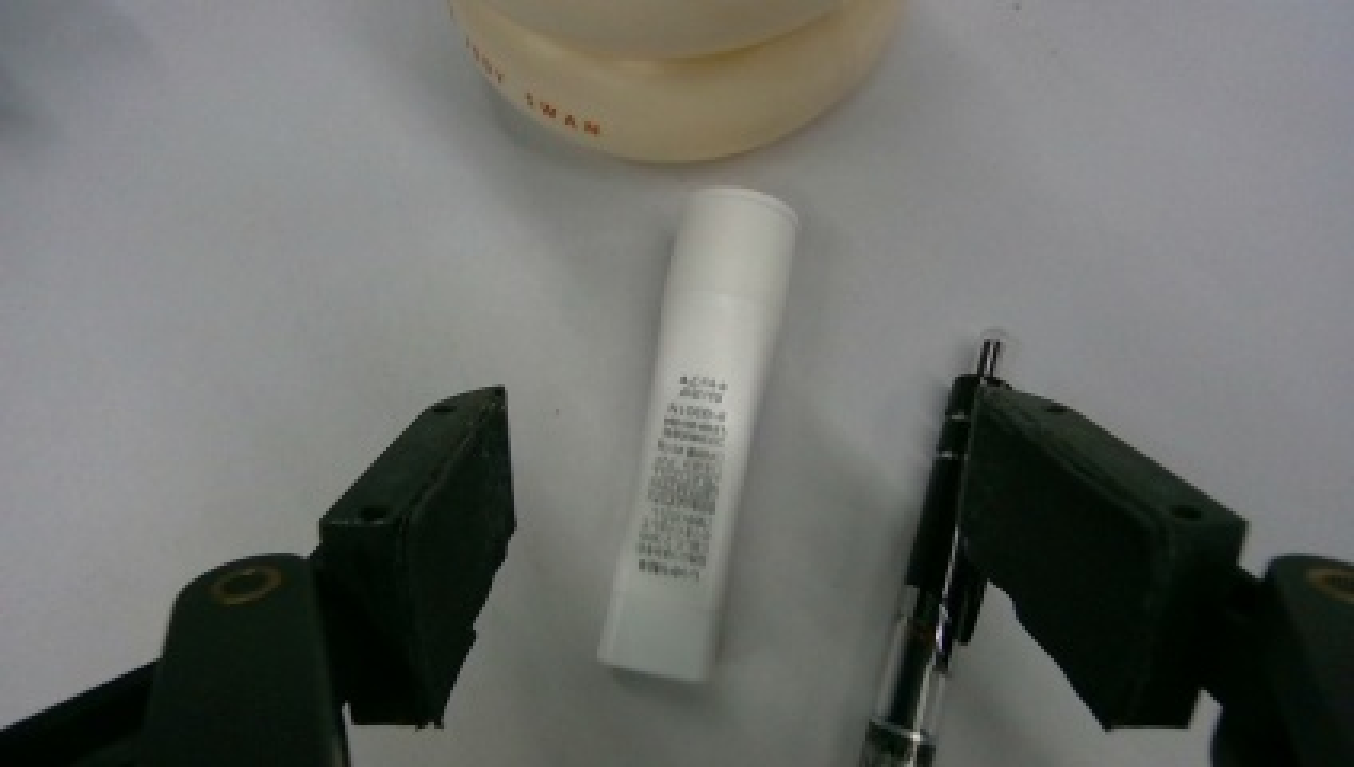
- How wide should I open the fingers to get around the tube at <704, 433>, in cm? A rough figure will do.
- 2 cm.
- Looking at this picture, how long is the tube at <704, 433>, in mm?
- 88 mm.
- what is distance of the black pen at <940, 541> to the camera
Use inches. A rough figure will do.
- 5 in.
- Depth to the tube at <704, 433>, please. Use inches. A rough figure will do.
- 5 in.
